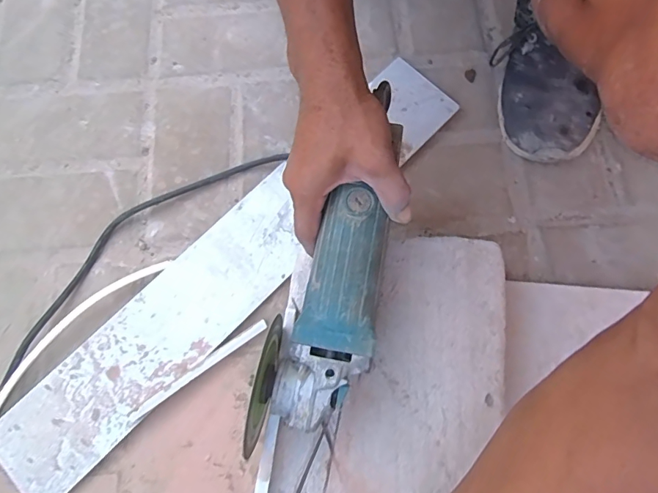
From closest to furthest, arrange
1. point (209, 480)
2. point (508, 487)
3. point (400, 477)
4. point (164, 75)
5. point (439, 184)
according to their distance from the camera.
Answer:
1. point (508, 487)
2. point (400, 477)
3. point (209, 480)
4. point (439, 184)
5. point (164, 75)

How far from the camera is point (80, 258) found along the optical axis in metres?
0.520

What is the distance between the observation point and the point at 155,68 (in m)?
0.574

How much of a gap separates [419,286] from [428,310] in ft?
0.076

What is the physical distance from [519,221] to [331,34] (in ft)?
1.019

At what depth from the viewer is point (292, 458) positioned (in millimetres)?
397

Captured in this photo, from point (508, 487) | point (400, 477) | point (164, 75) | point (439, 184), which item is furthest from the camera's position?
point (164, 75)

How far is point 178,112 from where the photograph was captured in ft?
1.832

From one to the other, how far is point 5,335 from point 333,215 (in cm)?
38.9

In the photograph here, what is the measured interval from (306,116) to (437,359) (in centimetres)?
23.6

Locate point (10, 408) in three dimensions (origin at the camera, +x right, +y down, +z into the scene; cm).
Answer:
(-31.2, 15.6, 48.1)

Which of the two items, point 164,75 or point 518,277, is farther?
point 164,75

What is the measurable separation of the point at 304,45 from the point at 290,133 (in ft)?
0.725

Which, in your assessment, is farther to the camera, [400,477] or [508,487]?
[400,477]

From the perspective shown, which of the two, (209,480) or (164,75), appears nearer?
(209,480)

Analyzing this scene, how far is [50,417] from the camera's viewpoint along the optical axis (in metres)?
0.478

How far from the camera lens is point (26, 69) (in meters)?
0.576

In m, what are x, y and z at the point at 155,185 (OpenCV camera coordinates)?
(-0.202, -0.074, 0.540)

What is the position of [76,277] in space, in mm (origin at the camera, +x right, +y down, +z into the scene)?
(-273, 31, 515)

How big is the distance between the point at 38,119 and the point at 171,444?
41.1 centimetres

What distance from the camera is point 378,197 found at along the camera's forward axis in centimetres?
35.1

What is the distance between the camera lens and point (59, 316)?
1.633ft

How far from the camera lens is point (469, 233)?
504mm
